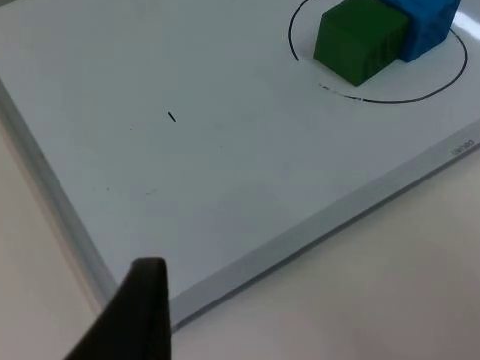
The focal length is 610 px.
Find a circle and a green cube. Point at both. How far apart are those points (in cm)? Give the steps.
Circle: pixel (449, 82), depth ≈ 51.3 cm
Green cube: pixel (361, 33), depth ≈ 48.4 cm
Offset in the image plane ≈ 9.0 cm
Depth offset = 51.3 − 48.4 = 2.9 cm
Straight-line distance = √(offset in the image plane² + depth offset²) = √(9.0² + 2.9²) = 9.5 cm
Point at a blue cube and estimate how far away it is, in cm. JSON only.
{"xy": [429, 3], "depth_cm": 50.0}
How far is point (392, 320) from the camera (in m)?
0.39
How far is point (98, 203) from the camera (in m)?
0.46
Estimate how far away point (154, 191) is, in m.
0.46
